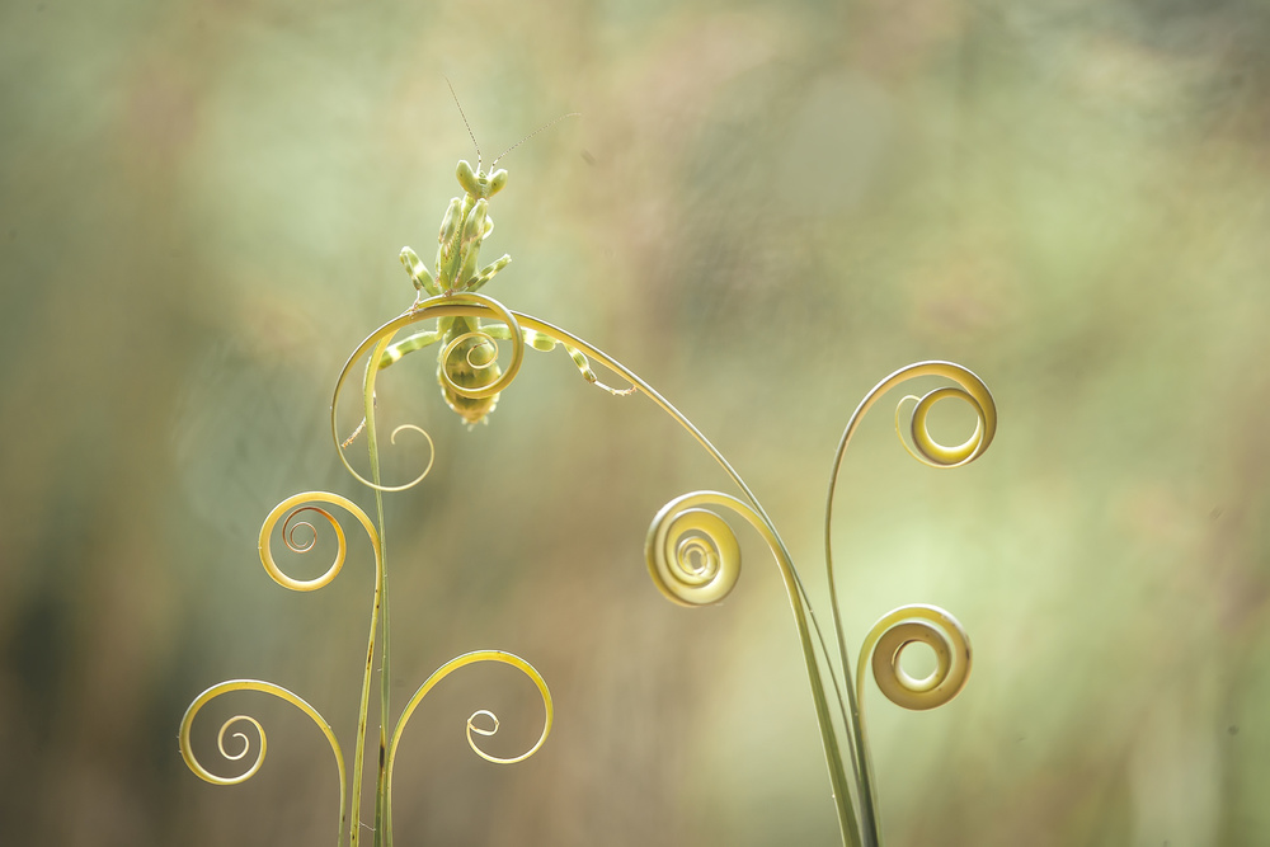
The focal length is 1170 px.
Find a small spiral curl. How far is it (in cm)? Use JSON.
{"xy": [479, 713], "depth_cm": 11.6}
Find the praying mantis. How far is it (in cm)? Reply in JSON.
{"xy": [470, 277], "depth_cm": 12.3}
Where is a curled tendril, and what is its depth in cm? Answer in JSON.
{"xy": [401, 324], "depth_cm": 11.0}
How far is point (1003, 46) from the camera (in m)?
0.169
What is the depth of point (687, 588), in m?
0.100
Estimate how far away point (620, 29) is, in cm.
18.1
